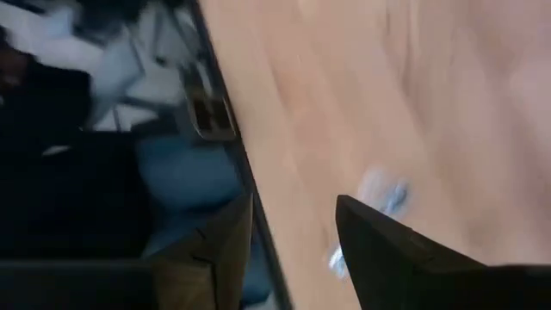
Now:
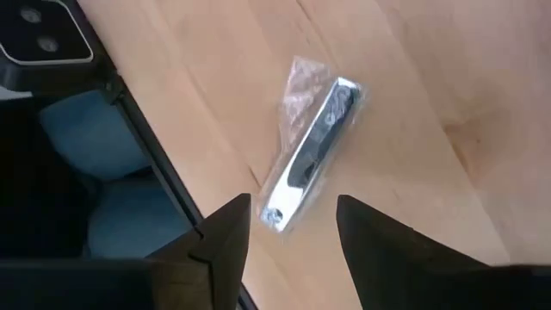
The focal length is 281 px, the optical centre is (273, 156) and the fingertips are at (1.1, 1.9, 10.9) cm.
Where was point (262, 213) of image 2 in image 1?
[329, 262]
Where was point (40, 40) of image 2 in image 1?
[211, 122]
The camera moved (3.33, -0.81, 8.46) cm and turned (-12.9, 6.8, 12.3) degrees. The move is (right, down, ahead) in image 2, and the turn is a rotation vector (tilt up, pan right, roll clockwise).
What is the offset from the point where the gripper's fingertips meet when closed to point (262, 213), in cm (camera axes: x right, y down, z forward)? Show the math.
In image 1: (329, 262)
Lens distortion: small
With the camera's turn undone = (329, 262) rotated by (12.9, -6.8, -12.3) degrees = (306, 184)
Parallax in x = 306 − 262 = 44 px
Pixels from centre = 306 − 273 = 33 px
Depth = (focal length × move right − pixels from centre × move ahead) ÷ parallax = (281 × 3.33 − 33 × 8.46) ÷ 44 = (935.73 − 279.18) ÷ 44 = 656.55 ÷ 44 = 14.9 cm
Right of the camera = (x − centre x) × depth ÷ focal length = (262 − 273) × 14.9 ÷ 281 = -0.6 cm
Down from the camera = (y − centre y) × depth ÷ focal length = (213 − 156) × 14.9 ÷ 281 = 3.0 cm
Offset = (right, down, depth) − fingertips = (-0.6, 3.0, 14.9) − (1.1, 1.9, 10.9) = (-1.7, 1.1, 4.0) cm
If I closed now, would that point be between the fingertips? no
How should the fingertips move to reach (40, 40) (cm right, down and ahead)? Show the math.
In image 1: (211, 122)
Lens distortion: small
With the camera's turn undone = (211, 122) rotated by (12.9, -6.8, -12.3) degrees = (157, 72)
Parallax in x = 157 − 40 = 117 px
Pixels from centre = 157 − 273 = -116 px
Depth = (focal length × move right − pixels from centre × move ahead) ÷ parallax = (281 × 3.33 − (-116) × 8.46) ÷ 117 = (935.73 − (-981.36)) ÷ 117 = 1917.09 ÷ 117 = 16.4 cm
Right of the camera ≈ -13.8 cm
Down from the camera ≈ -6.8 cm
Offset = (right, down, depth) − fingertips = (-13.8, -6.8, 16.4) − (1.1, 1.9, 10.9) = (-14.9, -8.7, 5.5) cm
If I closed now, would that point be between the fingertips? no
